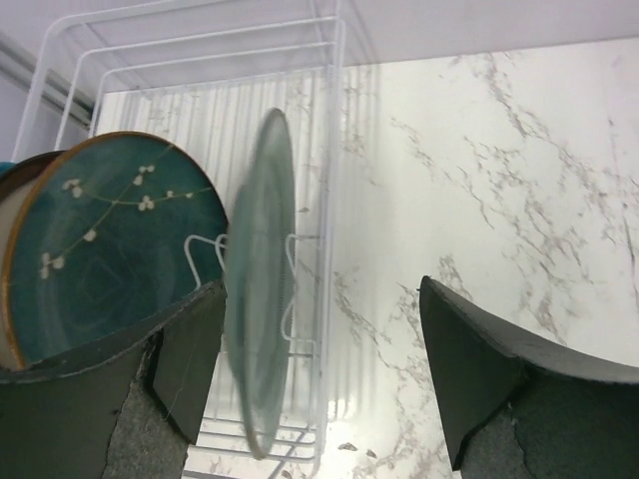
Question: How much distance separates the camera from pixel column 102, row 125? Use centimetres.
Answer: 50.2 centimetres

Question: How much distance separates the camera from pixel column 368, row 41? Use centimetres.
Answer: 40.5 centimetres

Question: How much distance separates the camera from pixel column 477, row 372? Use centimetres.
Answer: 9.2 centimetres

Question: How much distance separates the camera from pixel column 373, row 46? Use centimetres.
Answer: 41.1 centimetres

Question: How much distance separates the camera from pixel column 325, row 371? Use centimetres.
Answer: 36.1 centimetres

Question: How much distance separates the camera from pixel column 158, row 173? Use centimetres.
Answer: 31.0 centimetres

